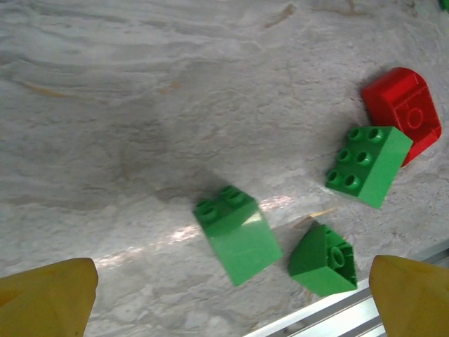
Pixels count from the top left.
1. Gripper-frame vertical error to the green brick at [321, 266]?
The up/down offset of the green brick at [321, 266] from the tool axis, in the gripper's frame, is 2.0 inches down.
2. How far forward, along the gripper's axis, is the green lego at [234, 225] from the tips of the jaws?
In the pointing direction, the distance still to close between the jaws and the green lego at [234, 225] is 1.8 inches.
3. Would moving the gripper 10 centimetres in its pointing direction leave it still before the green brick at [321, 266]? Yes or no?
No
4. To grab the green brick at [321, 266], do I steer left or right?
In the photo, the green brick at [321, 266] is found to the right of the gripper.
